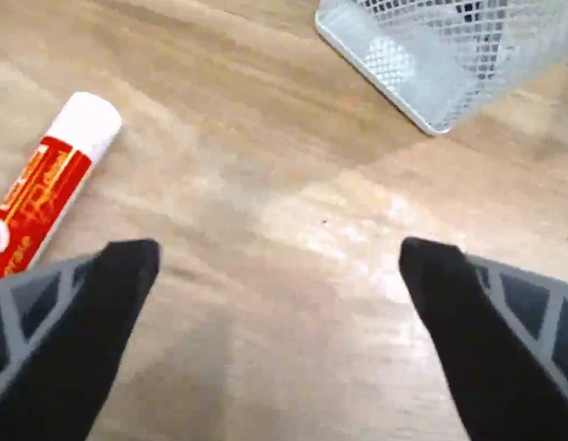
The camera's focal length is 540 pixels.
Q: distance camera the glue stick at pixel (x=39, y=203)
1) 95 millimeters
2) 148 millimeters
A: 2
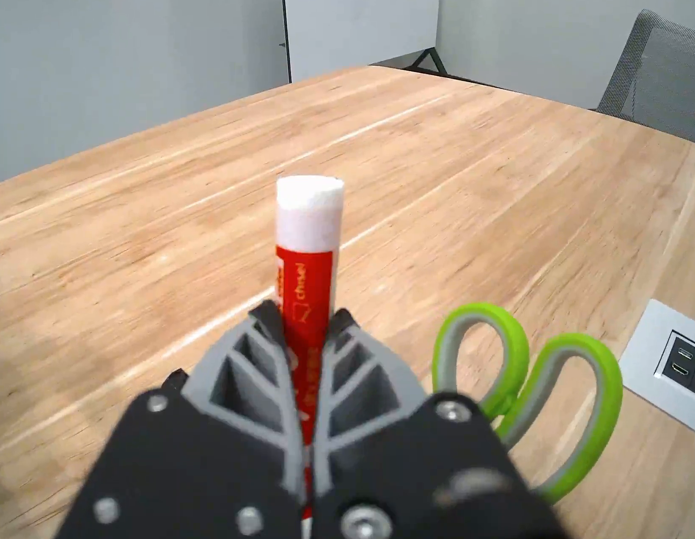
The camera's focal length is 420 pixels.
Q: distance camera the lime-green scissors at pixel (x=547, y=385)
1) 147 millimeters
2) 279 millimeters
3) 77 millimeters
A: 1
